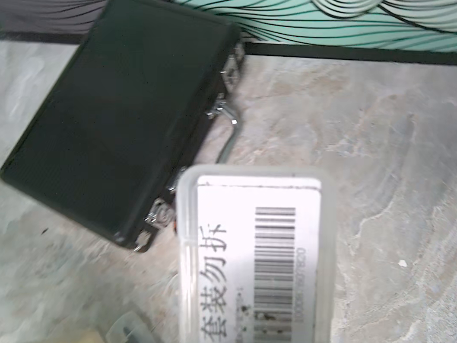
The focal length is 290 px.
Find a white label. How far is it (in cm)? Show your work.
Pixel: (258, 216)
Endpoints: (198, 275), (315, 278)
Size in the image = √((315 − 198)² + (278 − 275)²) = 117 px
Real size ≈ 3.2 cm
Depth = focal length × real size ÷ size in the image = 290 × 3.2 ÷ 117 = 7.9 cm
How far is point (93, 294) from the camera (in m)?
0.37
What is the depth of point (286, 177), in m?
0.08
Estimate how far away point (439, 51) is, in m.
0.42
